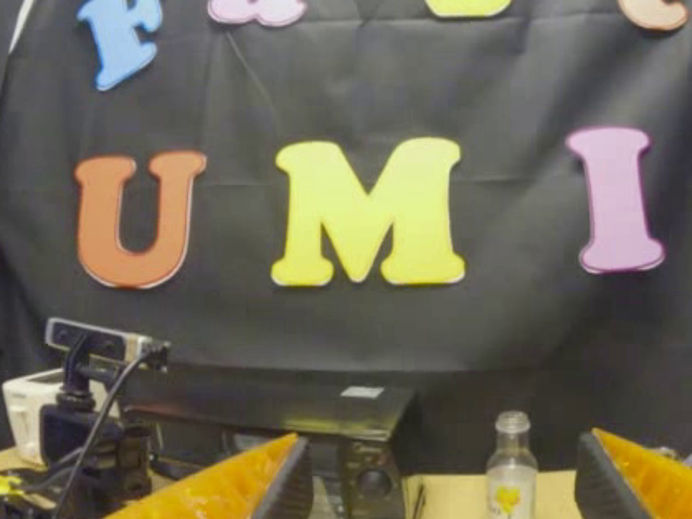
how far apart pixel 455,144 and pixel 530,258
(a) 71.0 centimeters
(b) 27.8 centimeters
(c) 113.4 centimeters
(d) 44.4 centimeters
b
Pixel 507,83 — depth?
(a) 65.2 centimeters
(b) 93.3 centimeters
b
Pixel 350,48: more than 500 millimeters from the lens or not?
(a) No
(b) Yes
b
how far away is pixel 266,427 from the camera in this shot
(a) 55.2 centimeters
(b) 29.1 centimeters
a
